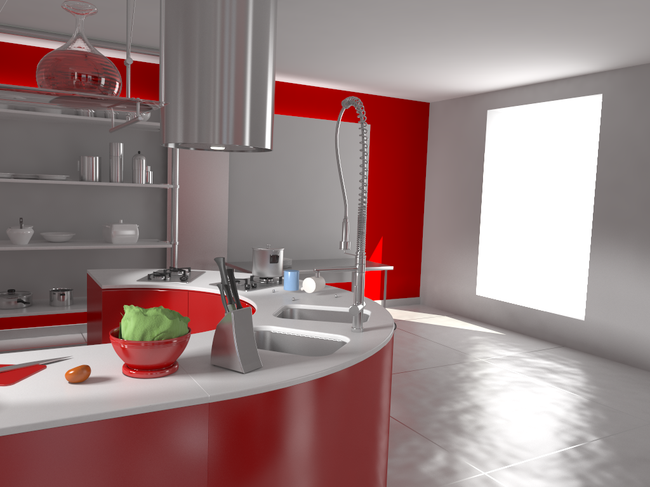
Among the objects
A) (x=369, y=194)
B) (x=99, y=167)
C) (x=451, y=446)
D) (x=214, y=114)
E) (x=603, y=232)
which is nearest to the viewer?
(x=214, y=114)

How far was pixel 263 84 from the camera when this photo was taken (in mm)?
3079

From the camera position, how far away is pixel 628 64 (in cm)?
483

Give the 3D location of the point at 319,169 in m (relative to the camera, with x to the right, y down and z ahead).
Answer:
(-0.06, -0.80, 6.13)

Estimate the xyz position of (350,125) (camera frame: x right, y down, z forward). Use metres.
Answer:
(0.29, -1.32, 6.27)

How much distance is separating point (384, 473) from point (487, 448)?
1.19 meters

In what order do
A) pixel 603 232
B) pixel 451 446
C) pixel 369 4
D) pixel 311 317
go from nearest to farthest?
pixel 311 317 → pixel 451 446 → pixel 369 4 → pixel 603 232

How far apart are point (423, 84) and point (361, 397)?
4762 millimetres

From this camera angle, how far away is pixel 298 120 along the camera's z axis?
5.94 metres

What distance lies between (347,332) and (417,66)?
3.66 m

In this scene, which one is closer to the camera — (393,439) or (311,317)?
(311,317)

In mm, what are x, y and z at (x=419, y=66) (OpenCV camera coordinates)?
(871, -1628, 5164)

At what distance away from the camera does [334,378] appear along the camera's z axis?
5.76 ft

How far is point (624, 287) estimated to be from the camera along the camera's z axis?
4962mm

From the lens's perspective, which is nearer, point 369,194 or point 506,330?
point 506,330

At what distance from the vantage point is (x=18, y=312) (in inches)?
170

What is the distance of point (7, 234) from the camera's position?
4.35 metres

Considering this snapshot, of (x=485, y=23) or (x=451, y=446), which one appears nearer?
(x=451, y=446)

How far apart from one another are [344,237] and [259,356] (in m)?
0.72

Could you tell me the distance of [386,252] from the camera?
7.05 m

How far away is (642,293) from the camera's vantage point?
15.8ft

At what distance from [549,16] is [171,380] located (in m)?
3.35

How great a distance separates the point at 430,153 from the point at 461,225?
43.0 inches
